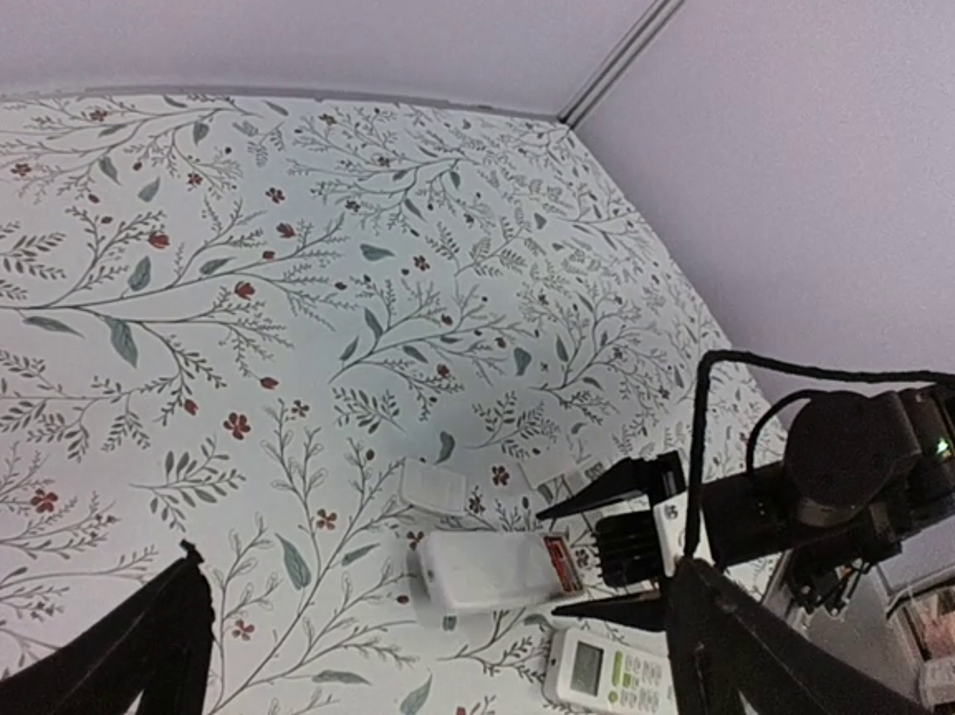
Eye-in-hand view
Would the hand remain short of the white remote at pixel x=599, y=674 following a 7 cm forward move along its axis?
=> Yes.
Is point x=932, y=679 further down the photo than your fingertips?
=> Yes.
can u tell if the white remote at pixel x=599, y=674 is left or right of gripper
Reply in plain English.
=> For alignment with the white remote at pixel x=599, y=674, the direction of travel is right.
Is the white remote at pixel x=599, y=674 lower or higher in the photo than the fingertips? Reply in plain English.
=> The white remote at pixel x=599, y=674 is lower in the photo.
